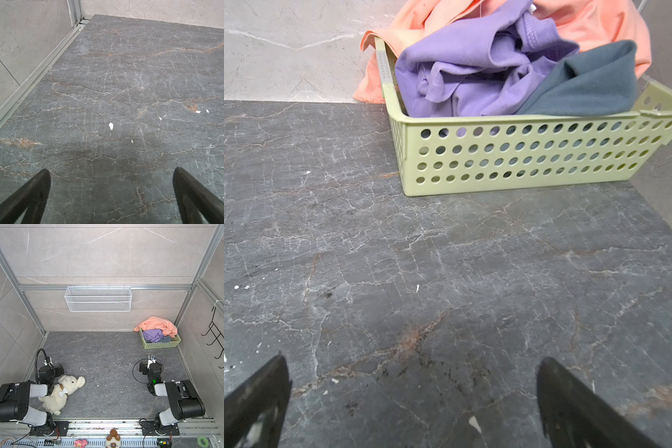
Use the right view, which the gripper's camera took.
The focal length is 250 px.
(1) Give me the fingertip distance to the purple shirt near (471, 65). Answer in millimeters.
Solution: 220 mm
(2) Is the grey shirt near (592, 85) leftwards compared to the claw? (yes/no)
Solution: No
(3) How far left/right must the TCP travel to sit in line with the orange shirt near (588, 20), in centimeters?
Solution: Right: 16.7 cm
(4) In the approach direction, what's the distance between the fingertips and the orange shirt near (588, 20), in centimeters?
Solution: 23.0 cm
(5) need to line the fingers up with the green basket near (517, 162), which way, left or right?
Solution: Right
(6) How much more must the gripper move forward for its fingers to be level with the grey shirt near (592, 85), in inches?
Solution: 6.7 in
